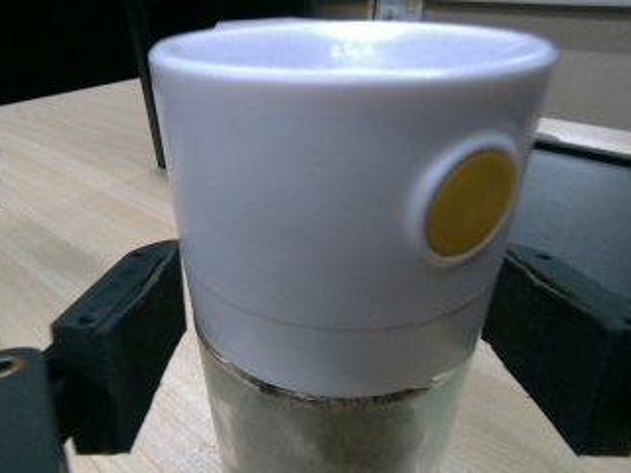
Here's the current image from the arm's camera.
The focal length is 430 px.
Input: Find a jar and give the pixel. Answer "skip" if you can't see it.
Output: (342,245)
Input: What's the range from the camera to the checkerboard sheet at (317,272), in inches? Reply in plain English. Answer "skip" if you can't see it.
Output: skip
